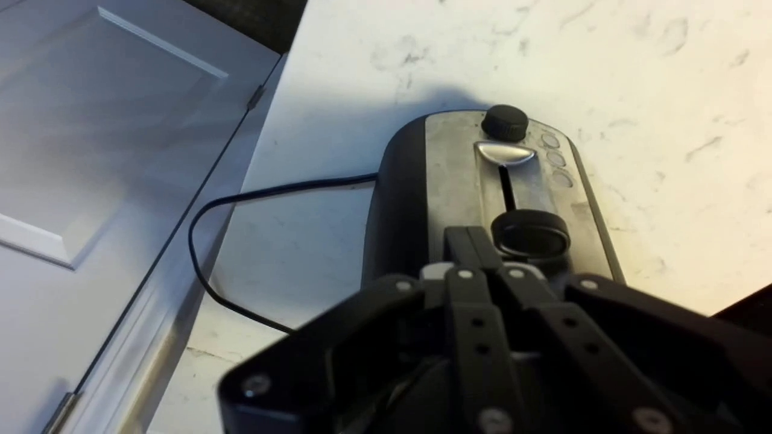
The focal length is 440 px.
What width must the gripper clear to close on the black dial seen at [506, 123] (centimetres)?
2.8 cm
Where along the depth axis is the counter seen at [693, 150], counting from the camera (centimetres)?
34.3 cm
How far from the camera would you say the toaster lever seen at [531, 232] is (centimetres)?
22.1 cm
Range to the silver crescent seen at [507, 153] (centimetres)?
27.8 cm
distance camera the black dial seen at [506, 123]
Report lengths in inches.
11.0 in
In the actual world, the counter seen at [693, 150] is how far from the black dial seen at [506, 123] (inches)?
6.9 in
